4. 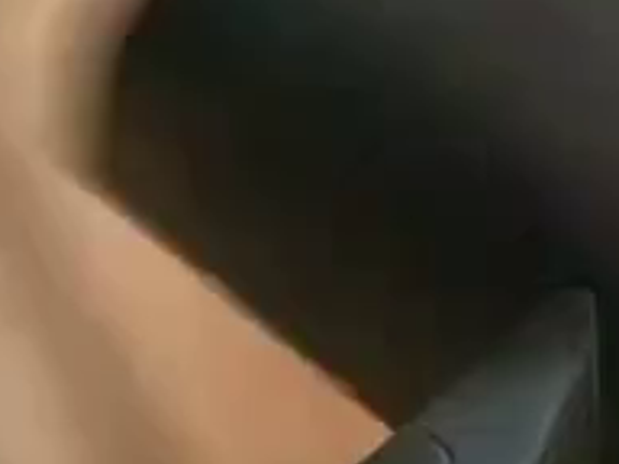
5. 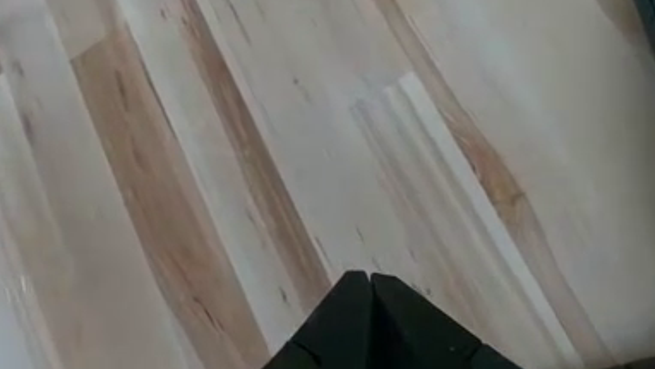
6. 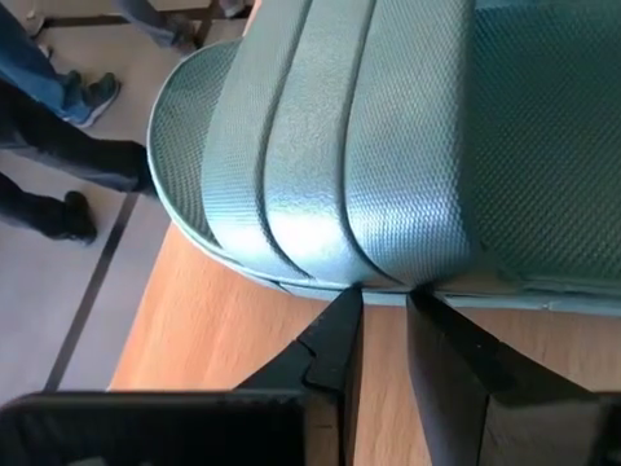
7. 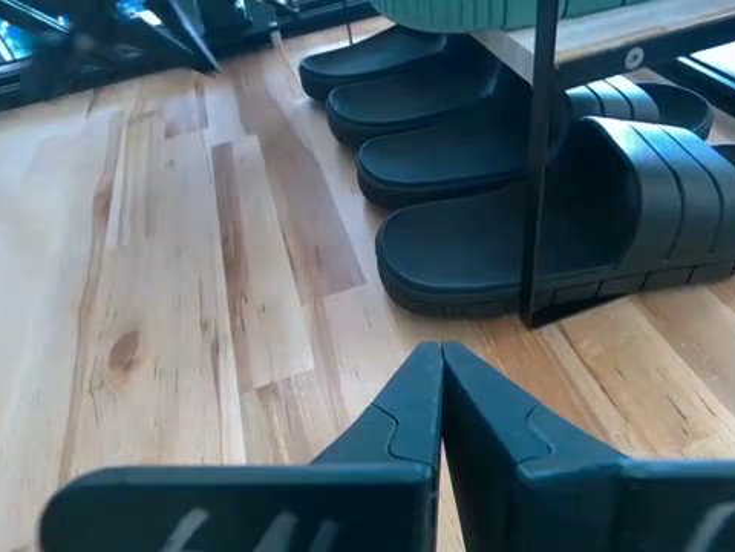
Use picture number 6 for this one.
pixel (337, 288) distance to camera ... 11.2 centimetres.
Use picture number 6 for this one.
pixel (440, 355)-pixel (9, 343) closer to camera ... Pixel (440, 355).
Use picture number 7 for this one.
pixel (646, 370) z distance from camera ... 24.0 centimetres.
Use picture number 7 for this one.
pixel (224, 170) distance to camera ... 43.2 centimetres.
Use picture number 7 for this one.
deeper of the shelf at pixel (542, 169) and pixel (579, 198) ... Pixel (579, 198).
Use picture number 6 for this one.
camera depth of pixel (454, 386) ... 6.8 centimetres.
